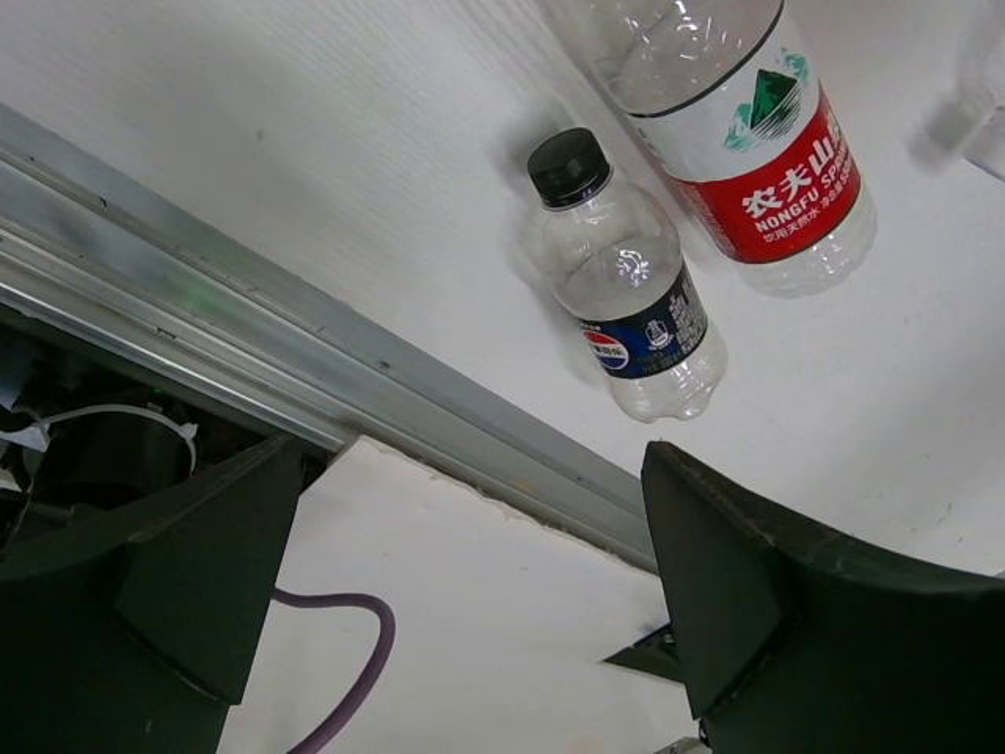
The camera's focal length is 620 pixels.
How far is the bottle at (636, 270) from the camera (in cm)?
26.6
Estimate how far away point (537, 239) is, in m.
0.297
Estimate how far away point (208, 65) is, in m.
0.221
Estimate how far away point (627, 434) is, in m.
0.406
